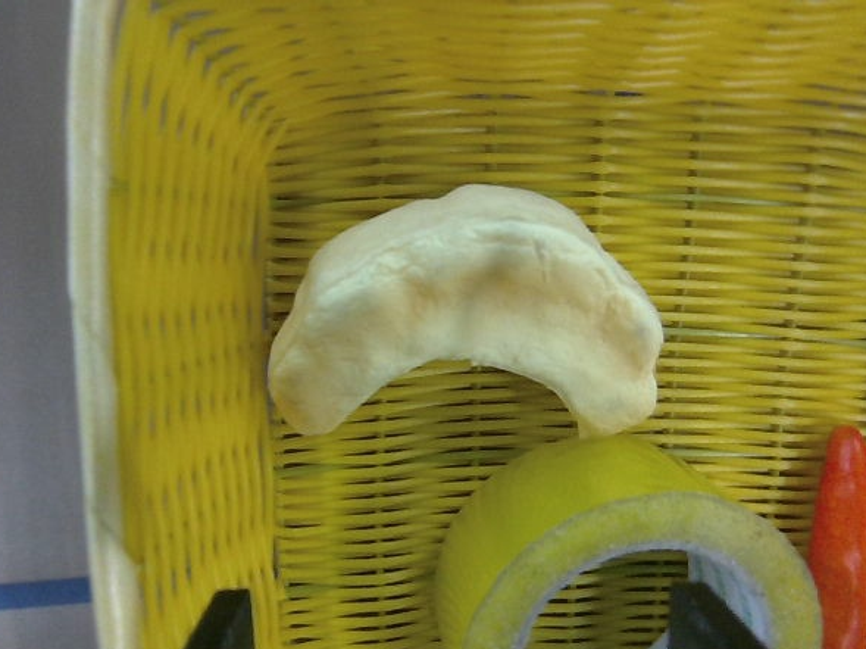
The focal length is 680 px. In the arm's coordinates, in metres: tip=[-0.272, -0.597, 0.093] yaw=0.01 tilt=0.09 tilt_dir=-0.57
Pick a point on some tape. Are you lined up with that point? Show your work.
Tape: pixel (577, 504)
Where the gripper would land: (427, 496)
Gap right in the image: about 0.037 m
Gap up in the image: about 0.013 m
Image right, in the arm's axes = (cos(yaw), sin(yaw)) = (cos(0.01), sin(0.01)) = (1.000, 0.010)
Image up, in the arm's axes = (-sin(yaw), cos(yaw)) = (-0.010, 1.000)
Move = gap right * image right + gap up * image up = 0.037 * (1.000, 0.010) + 0.013 * (-0.010, 1.000) = (0.037, 0.013) m
New position = tip + move = (-0.272, -0.597) + (0.037, 0.013) = (-0.235, -0.584) m
Distance to move = sqrt(0.037^2 + 0.013^2) = 0.039 m
Lined up (within 0.02 m)? 0.039 >= 0.02, so no
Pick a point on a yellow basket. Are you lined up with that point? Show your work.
Yellow basket: pixel (241, 128)
Where the gripper would land: (427, 496)
Gap right in the image: about -0.053 m
Gap up in the image: about 0.117 m
Image right, in the arm's axes = (cos(yaw), sin(yaw)) = (cos(0.01), sin(0.01)) = (1.000, 0.010)
Image up, in the arm's axes = (-sin(yaw), cos(yaw)) = (-0.010, 1.000)
Move = gap right * image right + gap up * image up = -0.053 * (1.000, 0.010) + 0.117 * (-0.010, 1.000) = (-0.054, 0.116) m
New position = tip + move = (-0.272, -0.597) + (-0.054, 0.116) = (-0.326, -0.481) m
Distance to move = sqrt((-0.054)^2 + 0.116^2) = 0.128 m
Lined up (within 0.02 m)? 0.128 >= 0.02, so no
